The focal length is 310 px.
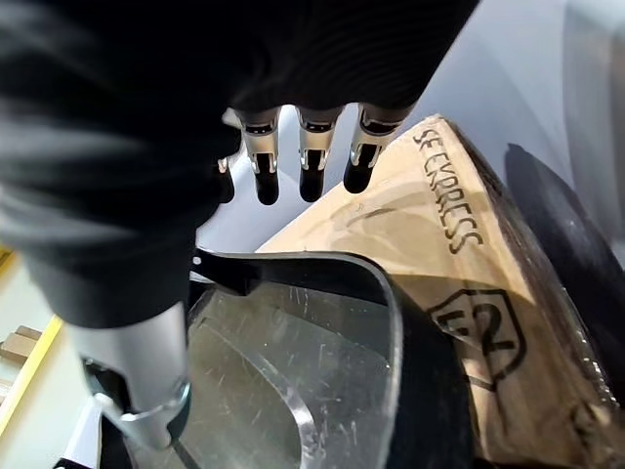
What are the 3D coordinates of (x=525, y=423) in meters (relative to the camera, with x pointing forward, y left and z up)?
(0.106, -0.079, -0.060)

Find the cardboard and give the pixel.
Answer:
(460,254)

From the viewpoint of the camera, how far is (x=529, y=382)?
0.111 m

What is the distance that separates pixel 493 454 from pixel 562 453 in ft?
0.065

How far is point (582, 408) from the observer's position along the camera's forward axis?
9.9cm

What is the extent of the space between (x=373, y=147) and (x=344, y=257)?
2.02 inches

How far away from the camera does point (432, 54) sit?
71 millimetres

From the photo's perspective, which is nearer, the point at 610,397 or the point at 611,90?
the point at 610,397

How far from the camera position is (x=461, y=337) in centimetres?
13.4

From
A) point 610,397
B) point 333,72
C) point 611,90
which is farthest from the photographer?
point 611,90

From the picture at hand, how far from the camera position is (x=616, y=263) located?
0.153m

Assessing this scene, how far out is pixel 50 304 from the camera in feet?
0.214

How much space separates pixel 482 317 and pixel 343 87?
112 millimetres

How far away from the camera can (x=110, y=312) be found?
65mm

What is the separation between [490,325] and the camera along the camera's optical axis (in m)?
0.129

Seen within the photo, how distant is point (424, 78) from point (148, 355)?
9.8cm

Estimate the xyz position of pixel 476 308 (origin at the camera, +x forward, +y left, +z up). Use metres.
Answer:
(0.137, -0.079, -0.026)

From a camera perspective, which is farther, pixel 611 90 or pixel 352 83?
pixel 611 90
